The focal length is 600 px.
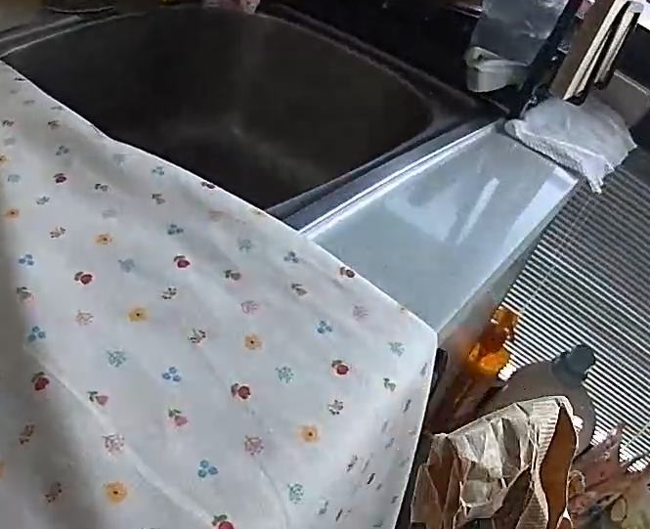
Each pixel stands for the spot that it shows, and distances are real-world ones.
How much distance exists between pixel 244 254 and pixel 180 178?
0.061 metres

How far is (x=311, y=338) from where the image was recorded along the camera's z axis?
0.261 meters

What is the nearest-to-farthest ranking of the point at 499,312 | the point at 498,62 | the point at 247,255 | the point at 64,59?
1. the point at 247,255
2. the point at 498,62
3. the point at 64,59
4. the point at 499,312

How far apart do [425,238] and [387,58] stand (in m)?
0.277

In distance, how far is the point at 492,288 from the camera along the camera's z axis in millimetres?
347

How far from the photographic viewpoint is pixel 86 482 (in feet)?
0.603

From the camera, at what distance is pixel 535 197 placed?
43.2cm

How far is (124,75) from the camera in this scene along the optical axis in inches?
22.11

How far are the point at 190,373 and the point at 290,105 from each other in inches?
16.68

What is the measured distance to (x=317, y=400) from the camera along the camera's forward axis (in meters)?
0.239

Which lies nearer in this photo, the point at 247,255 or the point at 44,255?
the point at 44,255

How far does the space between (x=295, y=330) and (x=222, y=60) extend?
427mm

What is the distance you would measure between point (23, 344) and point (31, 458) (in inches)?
1.86

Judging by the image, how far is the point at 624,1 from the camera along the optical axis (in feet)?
1.479

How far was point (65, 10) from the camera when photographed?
0.493 metres

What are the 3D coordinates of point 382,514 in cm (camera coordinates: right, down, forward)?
(3.2, 15.1, 34.2)

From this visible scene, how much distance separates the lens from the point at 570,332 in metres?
0.852

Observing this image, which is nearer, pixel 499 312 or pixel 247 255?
pixel 247 255

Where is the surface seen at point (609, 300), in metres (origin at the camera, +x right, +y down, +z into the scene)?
(0.403, 0.042, 0.792)

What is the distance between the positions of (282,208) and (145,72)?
337 mm

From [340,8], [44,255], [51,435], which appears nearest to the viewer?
[51,435]

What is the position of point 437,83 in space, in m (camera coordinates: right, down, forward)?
(0.098, -0.172, 0.541)

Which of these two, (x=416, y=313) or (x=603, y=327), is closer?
(x=416, y=313)
